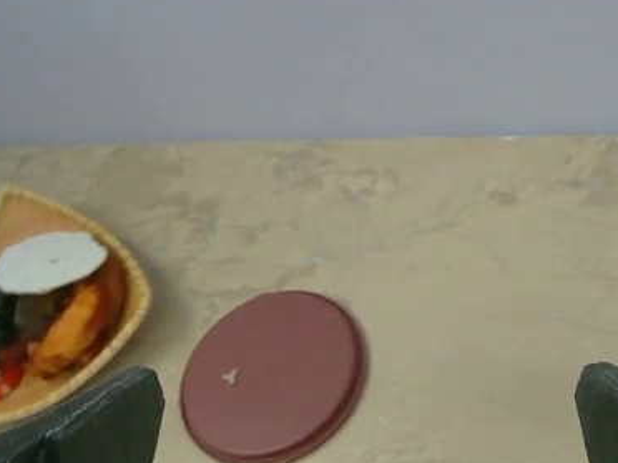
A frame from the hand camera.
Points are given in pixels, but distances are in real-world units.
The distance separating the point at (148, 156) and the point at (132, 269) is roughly 23.6 centimeters.
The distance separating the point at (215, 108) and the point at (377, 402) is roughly 36.5 centimeters.
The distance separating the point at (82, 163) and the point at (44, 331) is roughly 31.5 centimeters.
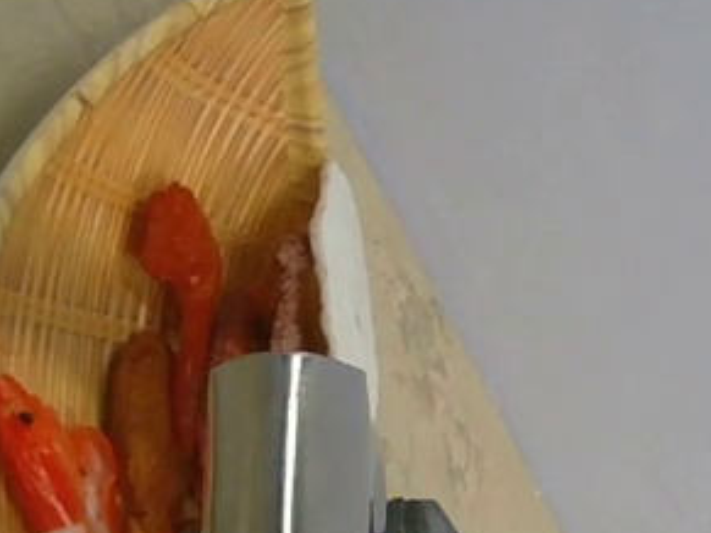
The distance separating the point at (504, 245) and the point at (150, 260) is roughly 26.0 centimeters.
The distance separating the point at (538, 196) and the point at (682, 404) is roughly 17.2 centimeters.
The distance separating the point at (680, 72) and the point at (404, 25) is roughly 11.8 centimeters.
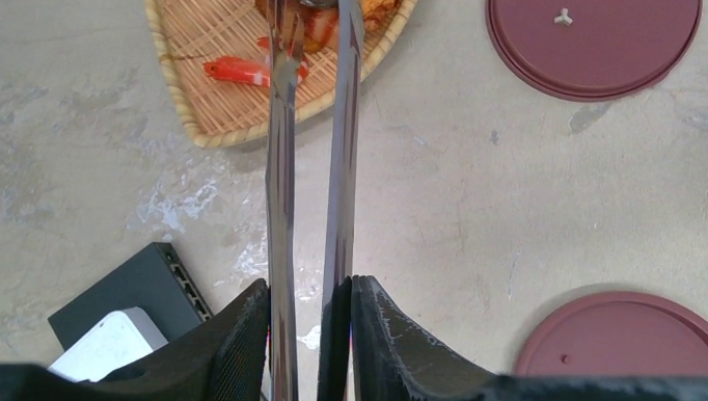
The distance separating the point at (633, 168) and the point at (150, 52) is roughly 37.9 centimeters.
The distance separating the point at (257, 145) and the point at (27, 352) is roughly 24.9 centimeters.
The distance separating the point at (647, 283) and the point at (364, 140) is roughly 21.8 centimeters.
